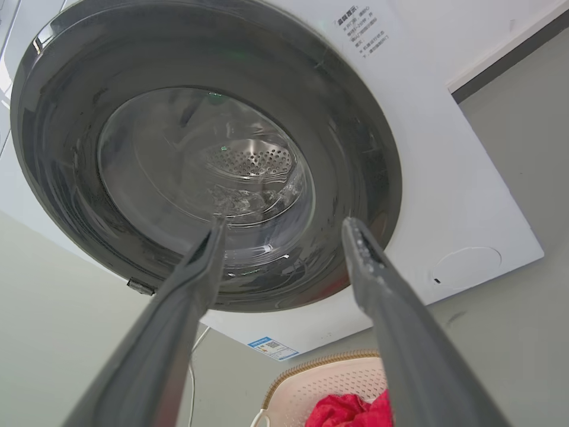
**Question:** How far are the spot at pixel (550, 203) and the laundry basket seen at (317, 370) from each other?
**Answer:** about 537 mm

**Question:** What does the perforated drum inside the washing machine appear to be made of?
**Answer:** Shiny metal

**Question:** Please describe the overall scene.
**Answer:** A white front-loading washing machine with a large, dark-rimmed round door is seen at a tilted angle. Two gripper fingers extend into the view from the bottom edge. Below the machine, a pale pink container with red fabric inside is partly visible.

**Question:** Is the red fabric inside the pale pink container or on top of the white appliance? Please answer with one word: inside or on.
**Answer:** Inside

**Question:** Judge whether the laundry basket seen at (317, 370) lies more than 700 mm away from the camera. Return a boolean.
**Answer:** false

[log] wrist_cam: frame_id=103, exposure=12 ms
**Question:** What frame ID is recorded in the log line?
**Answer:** Frame ID 103

